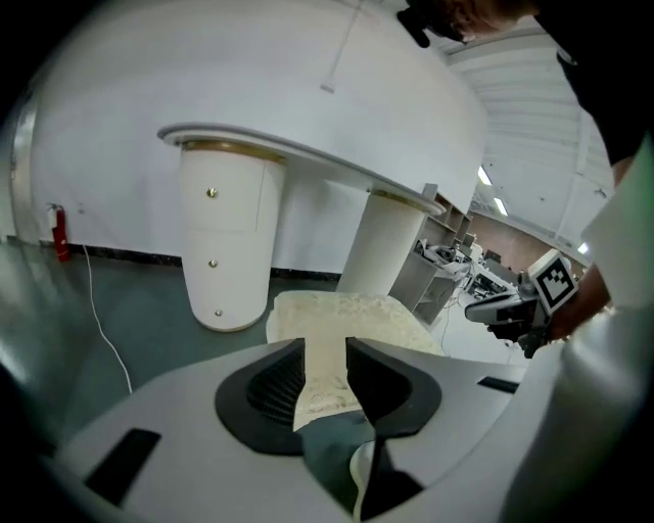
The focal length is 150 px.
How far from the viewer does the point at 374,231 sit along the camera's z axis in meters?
0.648

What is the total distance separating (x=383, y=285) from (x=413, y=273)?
0.630 metres

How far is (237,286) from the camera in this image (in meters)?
0.489

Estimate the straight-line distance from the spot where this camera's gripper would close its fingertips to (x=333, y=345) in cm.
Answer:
14.9

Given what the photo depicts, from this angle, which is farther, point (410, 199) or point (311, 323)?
point (410, 199)

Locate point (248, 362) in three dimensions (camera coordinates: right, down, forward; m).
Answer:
(-0.042, 0.053, 0.068)

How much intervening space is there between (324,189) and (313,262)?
19.01 inches

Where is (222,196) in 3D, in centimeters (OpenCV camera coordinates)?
(-27.8, -17.4, 34.4)

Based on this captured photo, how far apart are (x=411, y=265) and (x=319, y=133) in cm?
116.0

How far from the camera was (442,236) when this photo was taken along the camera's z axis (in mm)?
1346

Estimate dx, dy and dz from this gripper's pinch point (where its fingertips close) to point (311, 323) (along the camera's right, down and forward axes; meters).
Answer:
(-0.037, 0.056, 0.152)

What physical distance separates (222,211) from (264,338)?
507 mm

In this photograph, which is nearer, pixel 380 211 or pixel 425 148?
pixel 380 211

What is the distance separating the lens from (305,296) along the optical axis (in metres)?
0.318

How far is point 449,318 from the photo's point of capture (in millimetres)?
1751

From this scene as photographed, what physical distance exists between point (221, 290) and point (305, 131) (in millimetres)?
892

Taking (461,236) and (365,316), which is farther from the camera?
(461,236)

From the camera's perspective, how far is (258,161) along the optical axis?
13.77 inches

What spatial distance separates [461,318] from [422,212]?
229.5cm

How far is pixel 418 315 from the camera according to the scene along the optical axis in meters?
1.585

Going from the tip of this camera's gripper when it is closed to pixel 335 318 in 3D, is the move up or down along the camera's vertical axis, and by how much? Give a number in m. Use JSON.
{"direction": "down", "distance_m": 0.054}

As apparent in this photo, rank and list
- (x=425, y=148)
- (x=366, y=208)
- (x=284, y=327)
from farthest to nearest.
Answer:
(x=425, y=148) → (x=366, y=208) → (x=284, y=327)

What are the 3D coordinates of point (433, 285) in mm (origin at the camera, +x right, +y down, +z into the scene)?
(1004, 221, 1281)

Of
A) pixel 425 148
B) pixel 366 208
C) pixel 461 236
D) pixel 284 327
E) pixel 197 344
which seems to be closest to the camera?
pixel 284 327

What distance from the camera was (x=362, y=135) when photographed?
0.798 meters

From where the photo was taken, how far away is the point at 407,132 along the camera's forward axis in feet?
2.818

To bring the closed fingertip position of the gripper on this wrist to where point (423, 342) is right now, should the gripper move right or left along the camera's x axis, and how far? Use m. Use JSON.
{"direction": "right", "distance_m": 0.201}
